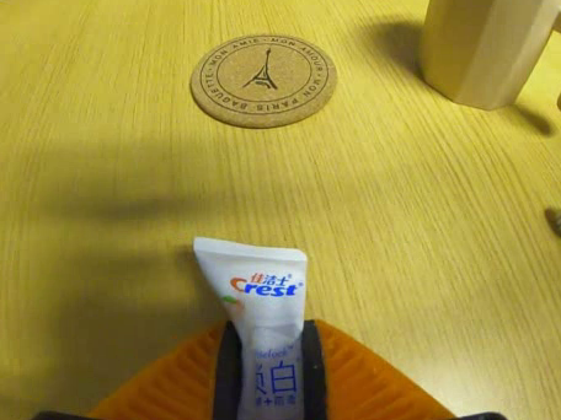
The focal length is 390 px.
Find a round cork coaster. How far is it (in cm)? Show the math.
Position in the image: (261, 86)
Opposite edges: (191, 81), (335, 81)
Span in pixels = 335 - 191 = 144 px
Physical span: about 8.7 cm
Distance = focal length * physical span / span in pixels = 390 * 8.7 / 144 = 23.6 cm
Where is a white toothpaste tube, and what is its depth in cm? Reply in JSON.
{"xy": [256, 276], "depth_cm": 14.5}
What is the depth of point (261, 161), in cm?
19.4
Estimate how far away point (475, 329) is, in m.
0.135
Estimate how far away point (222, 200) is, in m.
0.180
